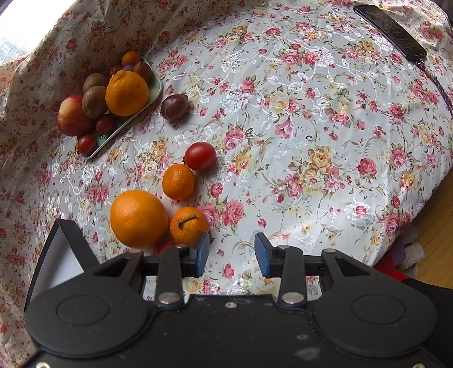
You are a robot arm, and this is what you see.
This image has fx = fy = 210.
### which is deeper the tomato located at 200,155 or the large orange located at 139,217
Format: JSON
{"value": "tomato"}

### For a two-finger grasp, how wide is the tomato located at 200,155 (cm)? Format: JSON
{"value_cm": 3.5}

